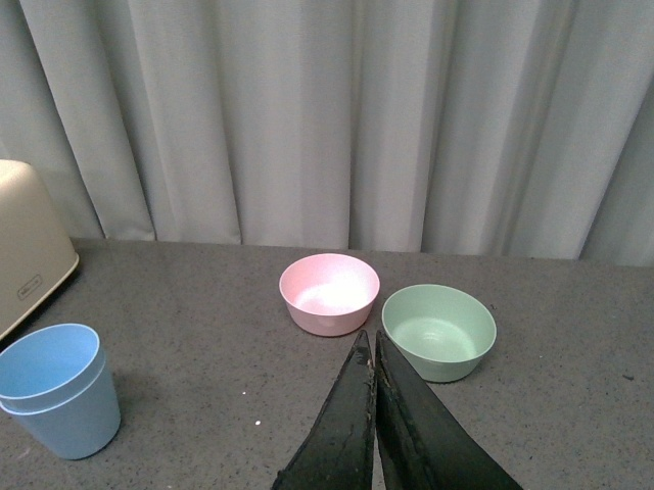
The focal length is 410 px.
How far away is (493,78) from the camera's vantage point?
0.513m

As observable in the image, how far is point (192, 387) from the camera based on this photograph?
41.4cm

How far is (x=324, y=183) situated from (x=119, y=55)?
0.313 metres

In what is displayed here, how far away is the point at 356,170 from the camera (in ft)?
1.988

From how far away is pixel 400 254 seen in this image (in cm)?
62.7

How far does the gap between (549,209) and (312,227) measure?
0.361 meters

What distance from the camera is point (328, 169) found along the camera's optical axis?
0.572 meters

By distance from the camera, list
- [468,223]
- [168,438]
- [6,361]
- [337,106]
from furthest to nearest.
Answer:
[468,223], [337,106], [168,438], [6,361]

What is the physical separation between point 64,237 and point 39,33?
0.249 m

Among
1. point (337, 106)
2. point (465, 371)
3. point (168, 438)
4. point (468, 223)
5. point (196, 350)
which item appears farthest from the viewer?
point (468, 223)

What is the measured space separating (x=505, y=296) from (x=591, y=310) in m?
0.104

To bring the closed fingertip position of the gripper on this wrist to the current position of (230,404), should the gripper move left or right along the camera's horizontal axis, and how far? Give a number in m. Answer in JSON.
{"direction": "left", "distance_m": 0.103}

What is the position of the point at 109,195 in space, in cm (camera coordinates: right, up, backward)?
(-32.5, 8.1, -60.4)

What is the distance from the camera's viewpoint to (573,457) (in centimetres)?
35.0

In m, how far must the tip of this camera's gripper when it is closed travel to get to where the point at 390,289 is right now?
0.461

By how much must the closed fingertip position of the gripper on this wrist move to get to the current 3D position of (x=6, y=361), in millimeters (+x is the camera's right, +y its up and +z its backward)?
(-263, -67, -221)

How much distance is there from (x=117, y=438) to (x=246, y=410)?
0.117 metres

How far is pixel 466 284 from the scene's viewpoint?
0.563m

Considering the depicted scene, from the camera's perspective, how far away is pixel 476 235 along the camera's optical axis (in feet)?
2.053

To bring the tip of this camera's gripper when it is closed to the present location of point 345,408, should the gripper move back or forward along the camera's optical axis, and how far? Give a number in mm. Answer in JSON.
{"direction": "back", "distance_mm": 28}

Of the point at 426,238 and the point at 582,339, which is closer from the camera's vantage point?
the point at 582,339

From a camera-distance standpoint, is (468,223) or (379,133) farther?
(468,223)

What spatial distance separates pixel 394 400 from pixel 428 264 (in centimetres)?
54.8

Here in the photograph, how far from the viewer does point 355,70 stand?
0.526 metres

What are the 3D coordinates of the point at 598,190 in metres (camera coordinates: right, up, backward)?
(0.379, 0.083, -0.564)

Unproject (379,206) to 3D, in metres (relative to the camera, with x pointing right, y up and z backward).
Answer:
(0.079, 0.065, -0.617)

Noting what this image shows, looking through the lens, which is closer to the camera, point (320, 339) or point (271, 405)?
point (271, 405)
